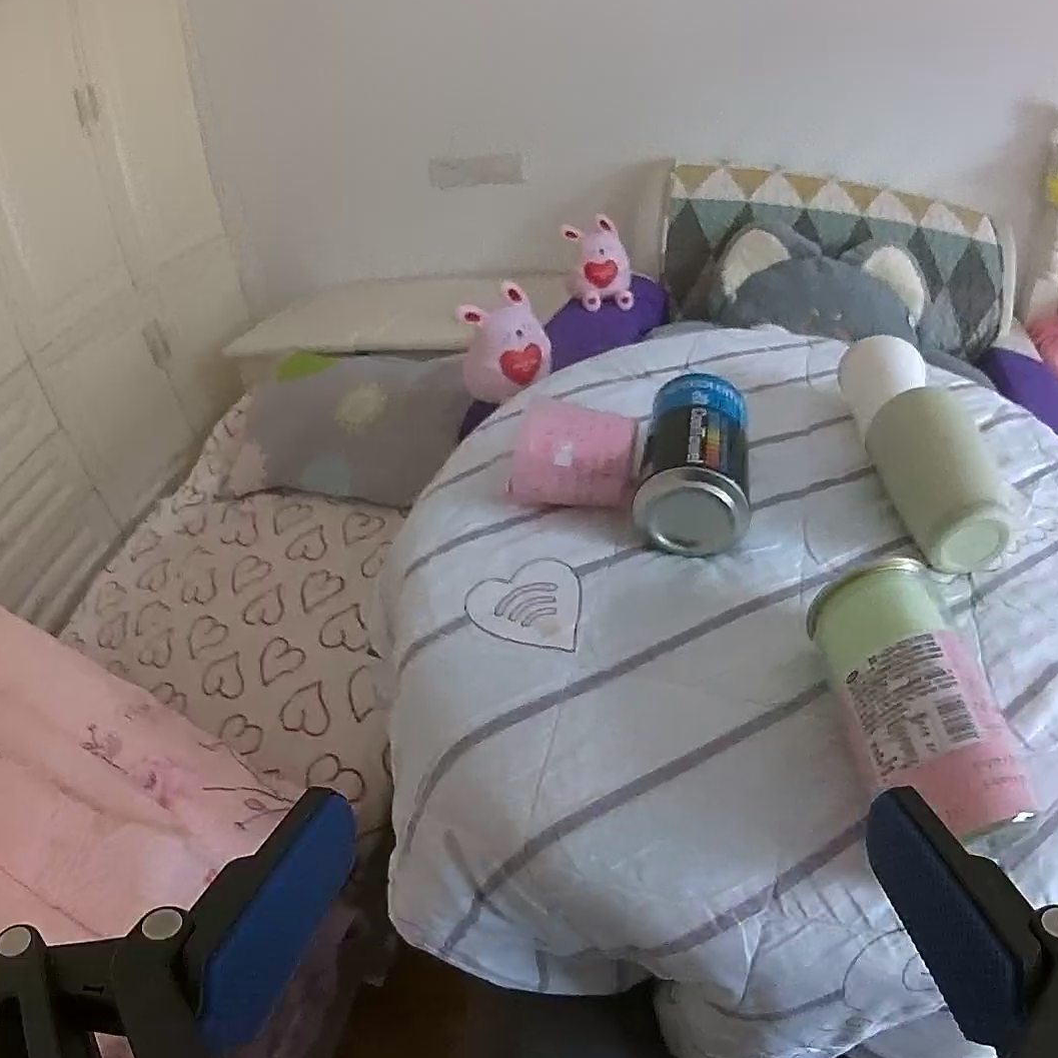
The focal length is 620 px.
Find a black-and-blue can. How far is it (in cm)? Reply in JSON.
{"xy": [697, 467], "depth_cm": 30.7}
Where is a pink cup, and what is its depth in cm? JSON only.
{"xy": [567, 454], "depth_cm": 34.3}
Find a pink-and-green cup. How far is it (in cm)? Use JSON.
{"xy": [919, 698], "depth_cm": 21.1}
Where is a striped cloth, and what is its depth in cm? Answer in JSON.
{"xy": [622, 758], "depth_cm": 26.7}
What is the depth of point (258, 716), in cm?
78.3
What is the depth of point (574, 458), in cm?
34.3
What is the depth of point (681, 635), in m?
0.310
